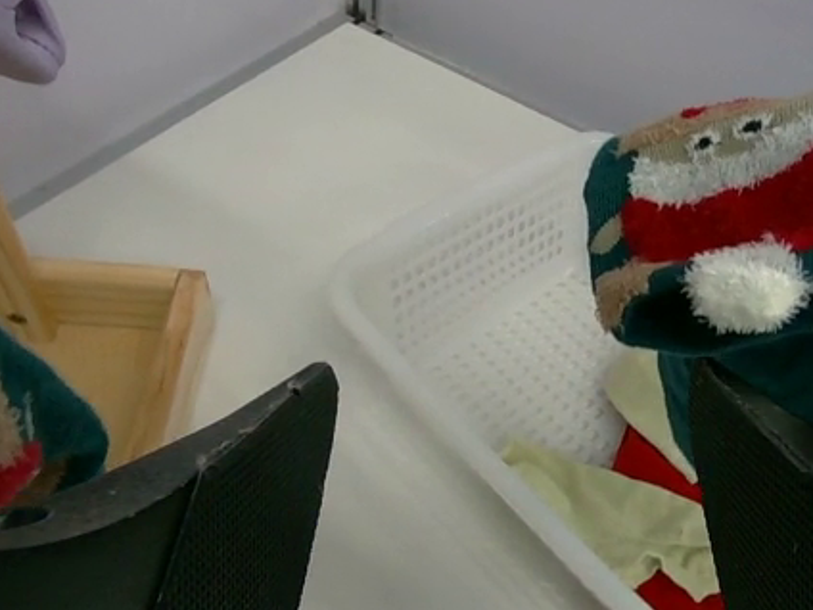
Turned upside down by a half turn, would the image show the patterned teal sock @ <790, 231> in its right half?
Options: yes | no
no
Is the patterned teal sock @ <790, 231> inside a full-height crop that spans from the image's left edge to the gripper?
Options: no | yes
no
